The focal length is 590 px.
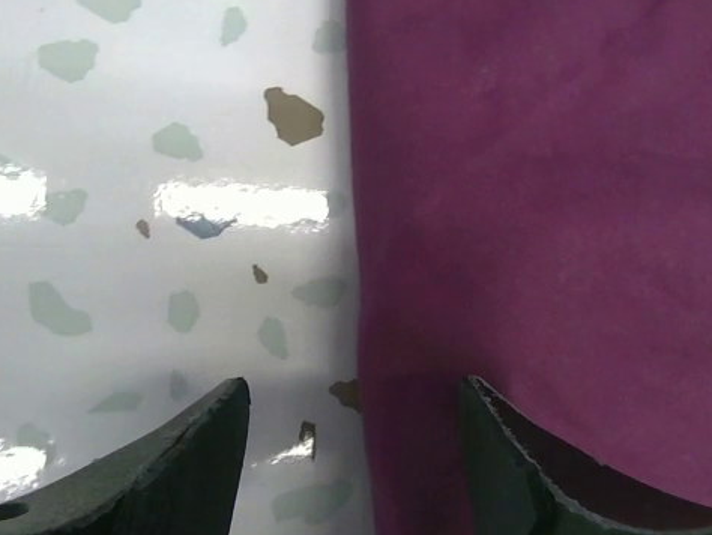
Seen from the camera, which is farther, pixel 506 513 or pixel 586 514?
pixel 506 513

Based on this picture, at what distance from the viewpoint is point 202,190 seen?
0.17 metres

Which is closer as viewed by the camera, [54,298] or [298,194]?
[54,298]

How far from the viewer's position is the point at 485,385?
13.2 centimetres

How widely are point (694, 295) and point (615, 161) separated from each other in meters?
0.05

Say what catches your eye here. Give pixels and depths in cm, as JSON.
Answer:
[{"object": "hem", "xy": [365, 224], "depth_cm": 17.2}]

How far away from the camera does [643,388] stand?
0.19m

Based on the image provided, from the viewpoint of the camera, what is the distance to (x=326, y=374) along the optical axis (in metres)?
0.18

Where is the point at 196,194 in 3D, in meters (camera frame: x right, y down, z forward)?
(-0.045, -0.020, 0.168)

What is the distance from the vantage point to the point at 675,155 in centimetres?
19.5

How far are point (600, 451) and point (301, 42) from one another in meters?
0.16

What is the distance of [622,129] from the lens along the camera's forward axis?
0.19 meters

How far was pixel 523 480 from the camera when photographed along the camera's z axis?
8.2 cm

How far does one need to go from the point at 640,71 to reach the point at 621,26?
17 millimetres

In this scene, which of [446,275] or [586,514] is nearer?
[586,514]

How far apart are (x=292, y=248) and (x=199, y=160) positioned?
3.6 cm

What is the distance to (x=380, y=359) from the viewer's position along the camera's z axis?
165 millimetres

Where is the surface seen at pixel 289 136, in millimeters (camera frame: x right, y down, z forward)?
(-20, -39, 176)
